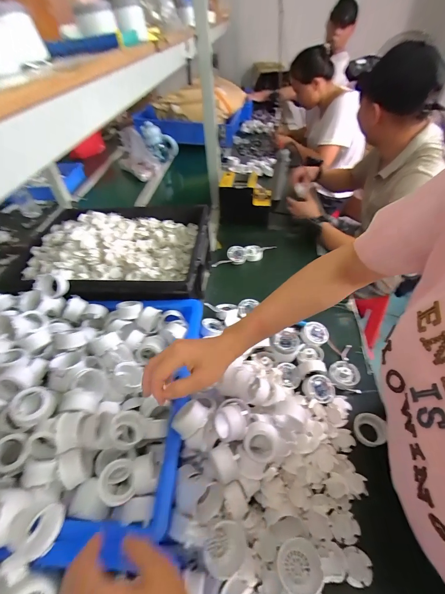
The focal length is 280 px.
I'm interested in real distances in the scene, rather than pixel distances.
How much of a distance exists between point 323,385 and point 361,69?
0.965 meters

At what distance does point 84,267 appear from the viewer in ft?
2.274

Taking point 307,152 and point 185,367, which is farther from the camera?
point 307,152

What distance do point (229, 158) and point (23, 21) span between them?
3.721ft

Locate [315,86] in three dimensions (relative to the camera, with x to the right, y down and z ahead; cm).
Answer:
(42.6, -96.8, 128.4)

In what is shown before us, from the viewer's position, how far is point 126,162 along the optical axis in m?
1.398

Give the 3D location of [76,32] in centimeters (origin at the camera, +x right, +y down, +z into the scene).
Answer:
(-21.7, -39.2, 41.5)

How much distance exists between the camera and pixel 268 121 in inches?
78.44

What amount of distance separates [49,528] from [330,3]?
3.008 metres

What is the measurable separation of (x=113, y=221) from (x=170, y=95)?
1.118 m

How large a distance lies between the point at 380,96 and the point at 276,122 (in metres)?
1.317

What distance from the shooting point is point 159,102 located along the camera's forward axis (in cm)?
153.3

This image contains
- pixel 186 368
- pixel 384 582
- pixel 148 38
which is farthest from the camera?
pixel 148 38

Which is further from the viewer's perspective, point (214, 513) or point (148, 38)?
point (148, 38)

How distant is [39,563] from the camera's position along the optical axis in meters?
0.337

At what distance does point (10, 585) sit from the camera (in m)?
0.314

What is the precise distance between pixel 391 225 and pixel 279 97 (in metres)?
2.181

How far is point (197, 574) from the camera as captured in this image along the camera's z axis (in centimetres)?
37.4

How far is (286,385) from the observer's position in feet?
1.868

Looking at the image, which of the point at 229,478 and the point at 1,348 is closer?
the point at 229,478

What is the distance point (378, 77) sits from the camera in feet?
2.653

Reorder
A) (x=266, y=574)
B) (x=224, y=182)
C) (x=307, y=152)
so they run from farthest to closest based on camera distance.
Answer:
(x=307, y=152), (x=224, y=182), (x=266, y=574)

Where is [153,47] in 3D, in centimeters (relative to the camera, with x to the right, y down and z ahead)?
(-12.7, -45.9, 51.4)
